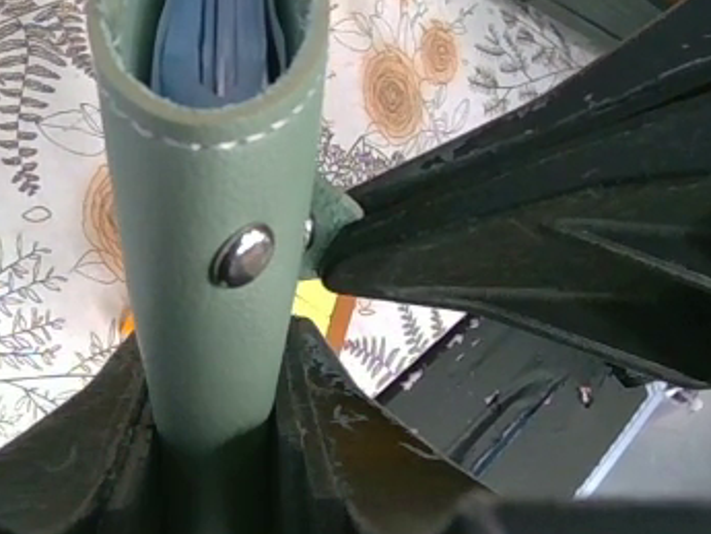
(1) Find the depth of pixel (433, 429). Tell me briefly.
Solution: Seen from the camera, pixel (433, 429) lies at a depth of 40.0 cm.
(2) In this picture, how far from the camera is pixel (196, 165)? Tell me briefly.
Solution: Pixel (196, 165) has a depth from the camera of 6.9 cm.
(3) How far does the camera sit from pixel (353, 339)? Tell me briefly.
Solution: The depth of pixel (353, 339) is 36.3 cm.
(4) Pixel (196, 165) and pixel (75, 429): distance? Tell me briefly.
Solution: A string stretched from pixel (196, 165) to pixel (75, 429) would measure 3.5 cm.
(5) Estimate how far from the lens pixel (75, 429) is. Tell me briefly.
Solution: Pixel (75, 429) has a depth from the camera of 8.8 cm.
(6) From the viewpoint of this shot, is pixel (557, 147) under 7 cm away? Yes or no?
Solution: no
